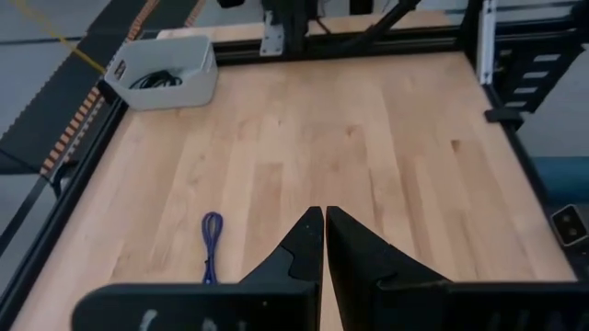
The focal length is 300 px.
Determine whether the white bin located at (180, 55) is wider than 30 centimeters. nope
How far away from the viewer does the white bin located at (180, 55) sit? Close to 64.6 centimeters.
